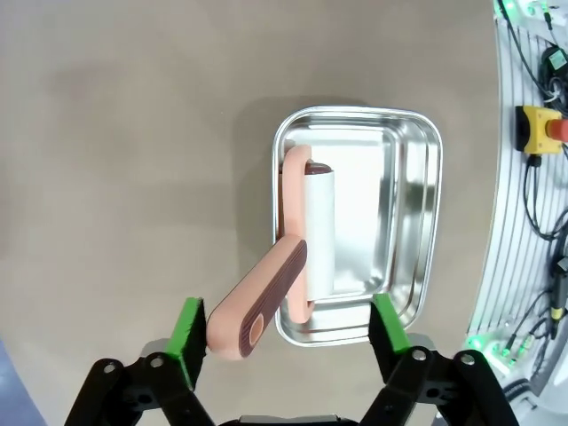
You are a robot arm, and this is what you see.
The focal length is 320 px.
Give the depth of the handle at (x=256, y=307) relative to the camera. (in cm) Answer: 13.8
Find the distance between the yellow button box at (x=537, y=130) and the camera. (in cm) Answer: 38.5
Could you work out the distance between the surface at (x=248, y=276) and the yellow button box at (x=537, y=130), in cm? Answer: 50.8
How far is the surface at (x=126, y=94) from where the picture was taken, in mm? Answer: 230
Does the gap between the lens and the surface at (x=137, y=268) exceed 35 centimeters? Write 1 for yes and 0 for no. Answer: 0
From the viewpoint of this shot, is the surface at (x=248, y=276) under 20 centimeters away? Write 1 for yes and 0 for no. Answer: 1
